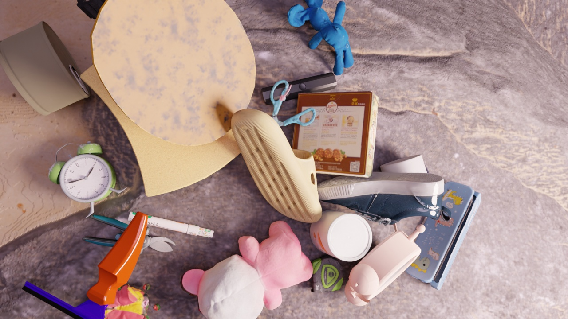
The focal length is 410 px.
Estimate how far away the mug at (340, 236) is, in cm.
72.4
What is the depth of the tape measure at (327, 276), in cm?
75.2
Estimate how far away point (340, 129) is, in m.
0.708
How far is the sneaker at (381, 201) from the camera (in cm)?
72.1
